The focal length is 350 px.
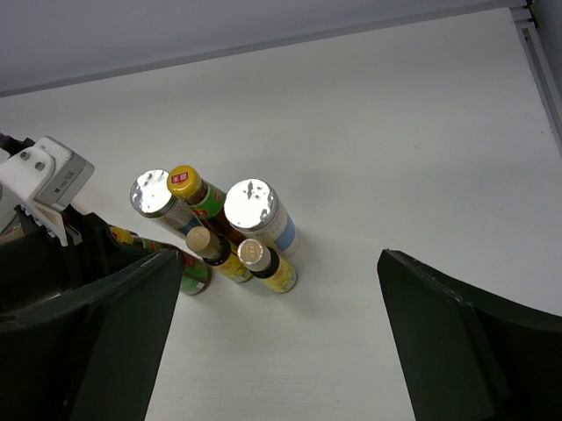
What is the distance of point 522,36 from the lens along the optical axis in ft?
1.728

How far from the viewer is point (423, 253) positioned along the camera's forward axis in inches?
17.42

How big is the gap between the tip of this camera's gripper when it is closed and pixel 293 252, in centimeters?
32.2

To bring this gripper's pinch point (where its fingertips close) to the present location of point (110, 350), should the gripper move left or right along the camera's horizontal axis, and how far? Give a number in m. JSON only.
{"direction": "left", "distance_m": 0.044}

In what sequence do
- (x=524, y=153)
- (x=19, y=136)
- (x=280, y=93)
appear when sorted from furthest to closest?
1. (x=19, y=136)
2. (x=280, y=93)
3. (x=524, y=153)

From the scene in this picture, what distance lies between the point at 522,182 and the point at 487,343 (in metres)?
0.469

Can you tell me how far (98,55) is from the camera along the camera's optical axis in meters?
0.707

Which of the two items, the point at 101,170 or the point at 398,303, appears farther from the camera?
the point at 101,170

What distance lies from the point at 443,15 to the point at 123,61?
0.615 meters

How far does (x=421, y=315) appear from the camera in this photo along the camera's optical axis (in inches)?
4.16

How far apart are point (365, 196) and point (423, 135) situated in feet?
0.414

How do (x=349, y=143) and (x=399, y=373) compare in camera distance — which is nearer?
(x=399, y=373)

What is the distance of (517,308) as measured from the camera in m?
0.081

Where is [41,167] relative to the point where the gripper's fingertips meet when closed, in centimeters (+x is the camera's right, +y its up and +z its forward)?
(-16.5, 5.0, 8.9)

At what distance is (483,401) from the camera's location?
0.240ft

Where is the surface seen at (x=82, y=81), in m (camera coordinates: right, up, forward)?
(-0.420, 0.275, 0.735)

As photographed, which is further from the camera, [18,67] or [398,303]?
[18,67]

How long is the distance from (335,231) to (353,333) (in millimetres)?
135

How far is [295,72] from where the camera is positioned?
59.5 cm

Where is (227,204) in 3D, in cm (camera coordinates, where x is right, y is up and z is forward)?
(-5.3, 0.5, 36.6)

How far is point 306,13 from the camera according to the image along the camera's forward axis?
0.617 meters

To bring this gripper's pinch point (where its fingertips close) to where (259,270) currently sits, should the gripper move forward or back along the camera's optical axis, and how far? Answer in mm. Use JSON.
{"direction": "forward", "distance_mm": 203}

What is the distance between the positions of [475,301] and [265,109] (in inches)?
21.09

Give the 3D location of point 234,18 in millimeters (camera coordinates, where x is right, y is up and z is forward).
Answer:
(-79, 348, 628)

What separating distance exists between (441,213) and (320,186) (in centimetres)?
16.7

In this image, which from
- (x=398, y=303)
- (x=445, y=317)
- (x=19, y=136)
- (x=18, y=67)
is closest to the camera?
(x=445, y=317)

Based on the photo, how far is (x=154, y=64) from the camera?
2.279 feet
